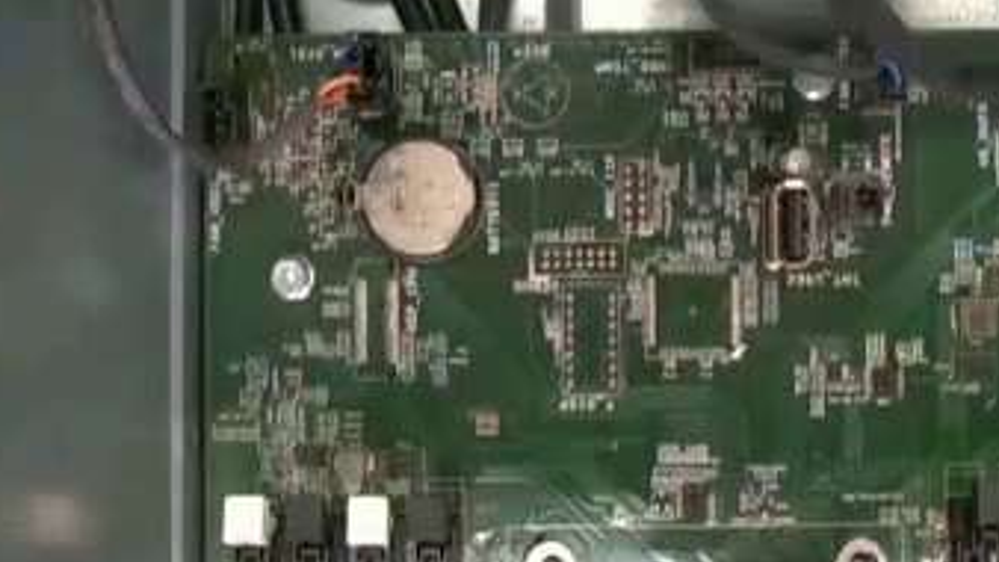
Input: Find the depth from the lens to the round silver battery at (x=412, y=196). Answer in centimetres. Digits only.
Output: 20.7
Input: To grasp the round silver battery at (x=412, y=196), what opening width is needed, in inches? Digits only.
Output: 0.8
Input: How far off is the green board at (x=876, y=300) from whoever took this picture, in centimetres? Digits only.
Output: 21.3
